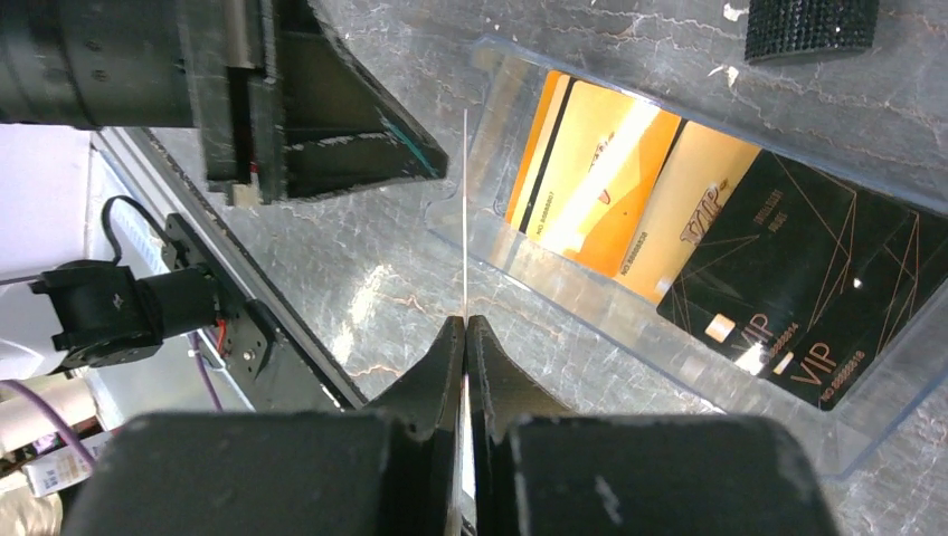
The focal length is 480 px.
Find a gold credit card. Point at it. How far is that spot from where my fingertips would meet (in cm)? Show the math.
Where the fingertips would meet: pixel (467, 325), depth ~ 14.9 cm
Gold credit card: pixel (709, 162), depth ~ 21.3 cm
Ahead = object depth - fingertip depth = 21.3 - 14.9 = 6.4 cm
Right of the fingertips ~ 10.6 cm
Down from the fingertips ~ -6.5 cm
Distance = sqrt(ahead**2 + right**2 + down**2) = sqrt(6.4**2 + 10.6**2 + (-6.5)**2) = 14.0 cm
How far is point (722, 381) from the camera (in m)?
0.236
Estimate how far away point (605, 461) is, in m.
0.032
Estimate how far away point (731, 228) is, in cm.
20.9
